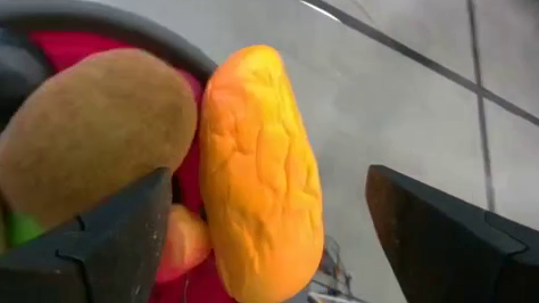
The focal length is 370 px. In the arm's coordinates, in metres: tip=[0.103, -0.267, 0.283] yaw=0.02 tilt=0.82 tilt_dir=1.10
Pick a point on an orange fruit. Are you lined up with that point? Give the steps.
Orange fruit: at (257, 177)
Where the gripper would land if lowered straight down: (216, 203)
Gap right in the picture ≈ 0.012 m
Gap up in the picture ≈ 0.010 m
Picture right, in the arm's axes = (cos(yaw), sin(yaw)) = (cos(0.02), sin(0.02)) = (1.000, 0.020)
Picture up, in the arm's axes = (-sin(yaw), cos(yaw)) = (-0.020, 1.000)
Move = gap right × picture right + gap up × picture up = 0.012 × (1.000, 0.020) + 0.010 × (-0.020, 1.000) = (0.012, 0.010) m
Target = tip + move = (0.103, -0.267) + (0.012, 0.010) = (0.115, -0.257) m
Length of the move = √(0.012² + 0.010²) = 0.016 m
Lined up (within 0.02 m)? 0.016 < 0.02, so yes
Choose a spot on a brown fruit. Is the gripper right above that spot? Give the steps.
Brown fruit: at (91, 136)
Where the gripper would land if lowered straight down: (216, 203)
Gap right in the picture ≈ -0.052 m
Gap up in the picture ≈ 0.015 m
Picture right, in the arm's axes = (cos(yaw), sin(yaw)) = (cos(0.02), sin(0.02)) = (1.000, 0.020)
Picture up, in the arm's axes = (-sin(yaw), cos(yaw)) = (-0.020, 1.000)
Move = gap right × picture right + gap up × picture up = -0.052 × (1.000, 0.020) + 0.015 × (-0.020, 1.000) = (-0.052, 0.014) m
Target = tip + move = (0.103, -0.267) + (-0.052, 0.014) = (0.051, -0.253) m
Length of the move = √((-0.052)² + 0.014²) = 0.054 m
Lined up (within 0.02 m)? 0.054 ≥ 0.02, so no
